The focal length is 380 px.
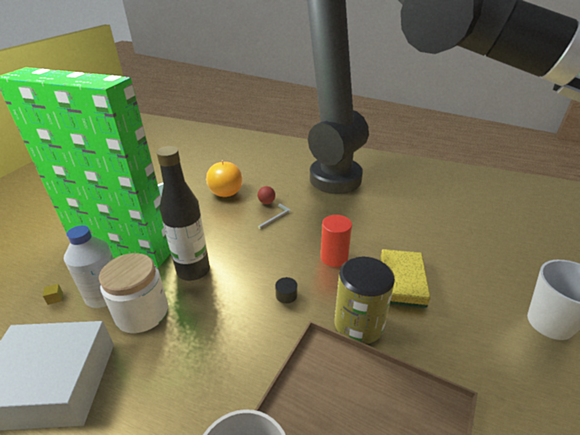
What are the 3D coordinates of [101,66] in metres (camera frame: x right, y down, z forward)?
(-0.571, -0.457, 1.141)

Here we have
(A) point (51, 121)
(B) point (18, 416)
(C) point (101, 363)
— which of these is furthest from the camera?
(A) point (51, 121)

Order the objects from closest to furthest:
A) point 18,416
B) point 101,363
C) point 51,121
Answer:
point 18,416
point 101,363
point 51,121

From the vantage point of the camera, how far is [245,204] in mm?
832

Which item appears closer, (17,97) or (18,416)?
(18,416)

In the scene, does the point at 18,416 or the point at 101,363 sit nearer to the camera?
the point at 18,416

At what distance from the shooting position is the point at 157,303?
1.815 ft

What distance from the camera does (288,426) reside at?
451 mm

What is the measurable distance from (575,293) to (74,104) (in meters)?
0.767

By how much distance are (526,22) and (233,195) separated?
2.001ft

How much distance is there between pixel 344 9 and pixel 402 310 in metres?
0.552

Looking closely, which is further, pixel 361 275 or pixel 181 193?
pixel 181 193

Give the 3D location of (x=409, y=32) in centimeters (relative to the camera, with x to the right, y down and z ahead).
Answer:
(16.4, -25.3, 51.7)

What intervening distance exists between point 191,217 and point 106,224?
17.4cm

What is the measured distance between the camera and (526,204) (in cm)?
82.5

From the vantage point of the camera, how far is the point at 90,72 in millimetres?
1113

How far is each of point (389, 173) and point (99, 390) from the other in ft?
2.448

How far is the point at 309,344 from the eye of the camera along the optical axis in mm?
542

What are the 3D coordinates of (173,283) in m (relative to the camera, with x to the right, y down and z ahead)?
(-0.198, 0.113, 0.643)

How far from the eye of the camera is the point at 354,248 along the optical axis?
0.713 m

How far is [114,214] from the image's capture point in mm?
624

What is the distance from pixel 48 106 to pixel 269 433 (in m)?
0.511

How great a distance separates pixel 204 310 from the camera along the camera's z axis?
0.596 m
